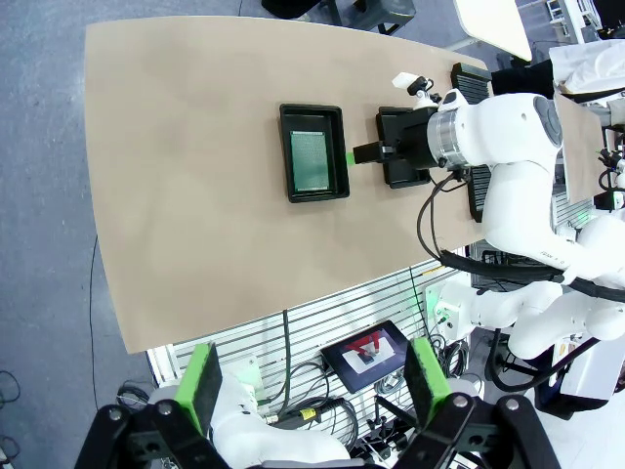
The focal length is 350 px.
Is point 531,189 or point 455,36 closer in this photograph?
point 531,189

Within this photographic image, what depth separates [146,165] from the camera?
539 millimetres

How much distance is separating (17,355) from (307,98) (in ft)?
4.95

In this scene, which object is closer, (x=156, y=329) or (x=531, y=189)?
(x=531, y=189)

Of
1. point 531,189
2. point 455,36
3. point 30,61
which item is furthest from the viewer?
point 455,36

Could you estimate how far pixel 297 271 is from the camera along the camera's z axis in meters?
0.71

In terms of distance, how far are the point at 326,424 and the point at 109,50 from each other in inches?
40.96

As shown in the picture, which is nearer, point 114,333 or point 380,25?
point 114,333

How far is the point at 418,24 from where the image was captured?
205.8 centimetres

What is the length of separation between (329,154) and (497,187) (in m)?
0.39

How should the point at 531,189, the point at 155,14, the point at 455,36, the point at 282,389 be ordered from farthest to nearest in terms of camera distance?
the point at 455,36 → the point at 155,14 → the point at 282,389 → the point at 531,189

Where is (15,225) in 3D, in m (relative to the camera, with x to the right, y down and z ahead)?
(-1.170, -0.066, 1.070)

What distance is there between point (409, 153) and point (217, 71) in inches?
15.27

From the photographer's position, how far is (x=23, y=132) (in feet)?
3.46

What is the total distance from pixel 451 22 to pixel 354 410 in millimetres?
2787

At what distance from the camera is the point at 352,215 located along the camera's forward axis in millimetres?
789

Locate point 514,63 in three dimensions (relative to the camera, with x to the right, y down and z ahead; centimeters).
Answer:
(199.7, -172.0, 268.0)

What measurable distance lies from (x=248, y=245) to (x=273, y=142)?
208 mm

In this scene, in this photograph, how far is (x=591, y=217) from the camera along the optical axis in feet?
6.62

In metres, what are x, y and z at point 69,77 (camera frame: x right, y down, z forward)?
(-0.995, -0.689, 1.132)

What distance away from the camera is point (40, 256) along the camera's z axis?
44.86 inches

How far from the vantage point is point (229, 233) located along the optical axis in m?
0.63

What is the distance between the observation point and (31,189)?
1101 millimetres
